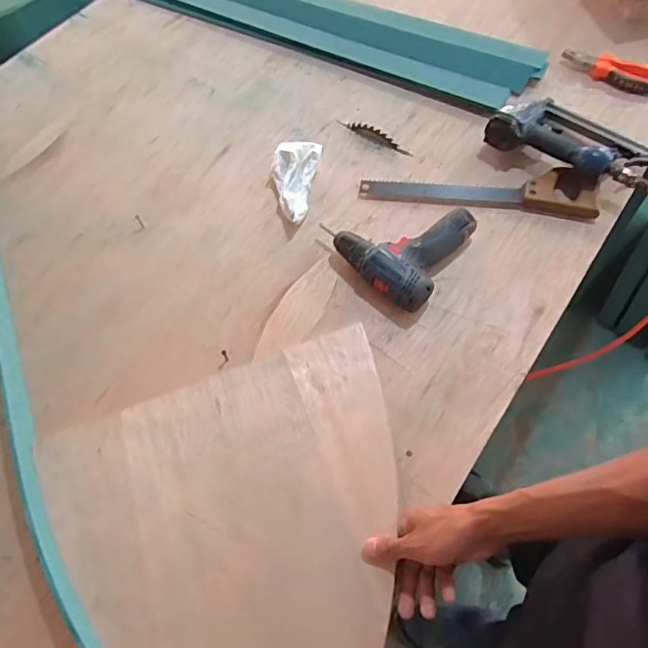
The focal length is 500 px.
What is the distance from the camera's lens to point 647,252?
4.738 feet

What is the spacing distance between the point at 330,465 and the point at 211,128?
0.67 meters

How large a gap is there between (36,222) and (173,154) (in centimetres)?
26.0

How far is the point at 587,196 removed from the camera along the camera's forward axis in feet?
2.62

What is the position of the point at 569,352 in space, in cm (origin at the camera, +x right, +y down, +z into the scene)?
(75.3, 8.7, 155.3)

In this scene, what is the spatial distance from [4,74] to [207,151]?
1.754ft

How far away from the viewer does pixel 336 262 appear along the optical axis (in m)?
0.78

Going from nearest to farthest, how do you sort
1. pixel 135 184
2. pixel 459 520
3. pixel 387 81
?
pixel 459 520 < pixel 135 184 < pixel 387 81

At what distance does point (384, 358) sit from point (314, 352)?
105 mm

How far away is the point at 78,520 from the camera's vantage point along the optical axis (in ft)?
1.90

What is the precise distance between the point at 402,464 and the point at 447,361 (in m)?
0.16

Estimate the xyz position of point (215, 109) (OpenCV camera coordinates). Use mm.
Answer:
(-205, -407, 944)

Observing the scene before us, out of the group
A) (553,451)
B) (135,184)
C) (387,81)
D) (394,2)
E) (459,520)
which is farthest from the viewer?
(553,451)

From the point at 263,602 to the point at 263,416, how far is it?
209mm

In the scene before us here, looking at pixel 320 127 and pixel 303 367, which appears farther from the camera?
pixel 320 127

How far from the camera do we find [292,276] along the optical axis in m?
0.78

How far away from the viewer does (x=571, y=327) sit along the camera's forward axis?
1547 mm

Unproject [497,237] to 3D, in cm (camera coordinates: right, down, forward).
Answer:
(26.8, -13.4, 78.0)

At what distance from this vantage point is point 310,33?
102.1 centimetres

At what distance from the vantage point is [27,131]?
37.46 inches

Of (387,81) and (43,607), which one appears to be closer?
(43,607)

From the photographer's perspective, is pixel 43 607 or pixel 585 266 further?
pixel 585 266

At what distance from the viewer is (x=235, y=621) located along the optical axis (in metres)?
0.55
